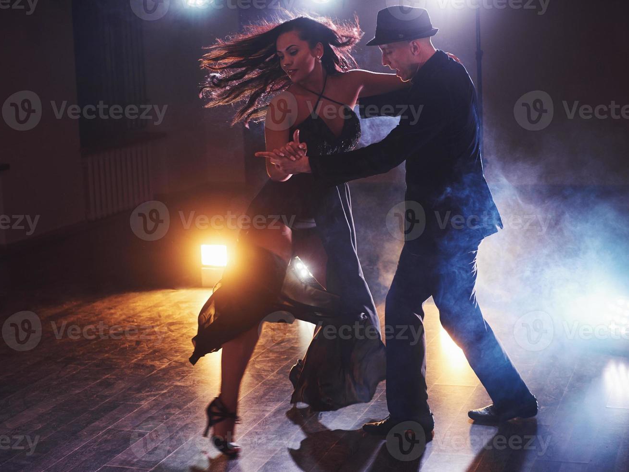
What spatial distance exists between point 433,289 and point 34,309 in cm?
288

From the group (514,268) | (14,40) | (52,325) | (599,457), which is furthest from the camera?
(14,40)

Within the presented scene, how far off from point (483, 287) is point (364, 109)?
7.32 ft

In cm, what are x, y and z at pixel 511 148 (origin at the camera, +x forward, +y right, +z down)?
(868, 211, -93)

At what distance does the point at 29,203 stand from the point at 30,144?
499mm

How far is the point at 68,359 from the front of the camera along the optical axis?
389 cm

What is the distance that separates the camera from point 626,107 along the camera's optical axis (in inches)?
327

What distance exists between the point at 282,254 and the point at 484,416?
3.15ft

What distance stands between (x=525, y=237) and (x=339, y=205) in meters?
3.27

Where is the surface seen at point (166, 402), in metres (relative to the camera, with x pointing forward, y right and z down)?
(3.30, -0.60, 0.68)

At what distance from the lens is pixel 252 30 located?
308cm

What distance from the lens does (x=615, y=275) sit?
186 inches

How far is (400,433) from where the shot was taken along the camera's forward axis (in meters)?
2.88

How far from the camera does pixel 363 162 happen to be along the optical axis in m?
2.67

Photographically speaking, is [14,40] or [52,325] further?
[14,40]

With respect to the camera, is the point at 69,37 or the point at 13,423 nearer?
the point at 13,423

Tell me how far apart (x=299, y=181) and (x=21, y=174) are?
4.59 metres

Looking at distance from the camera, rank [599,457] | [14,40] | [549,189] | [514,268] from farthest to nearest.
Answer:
1. [549,189]
2. [14,40]
3. [514,268]
4. [599,457]

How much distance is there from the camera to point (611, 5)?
26.6ft

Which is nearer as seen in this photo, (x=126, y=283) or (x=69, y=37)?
(x=126, y=283)

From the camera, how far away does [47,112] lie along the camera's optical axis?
23.3 feet

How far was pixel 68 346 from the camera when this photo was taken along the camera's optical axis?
4.08 meters

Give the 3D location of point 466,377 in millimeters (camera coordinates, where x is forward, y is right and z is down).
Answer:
(3515, 658, 611)
